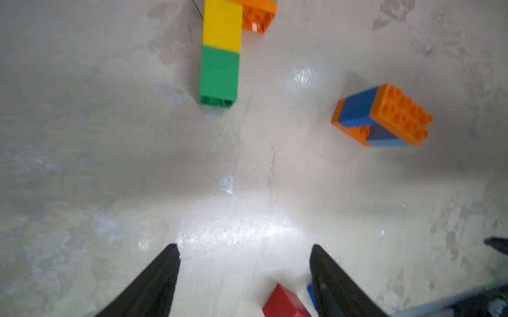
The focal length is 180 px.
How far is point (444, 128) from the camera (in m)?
0.270
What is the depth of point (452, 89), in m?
0.276
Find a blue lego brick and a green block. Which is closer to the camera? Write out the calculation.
Blue lego brick: at (355, 115), depth ≈ 18.9 cm
Green block: at (219, 61), depth ≈ 14.8 cm
Compare the depths: 14.8 < 18.9
Answer: green block
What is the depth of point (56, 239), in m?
0.142
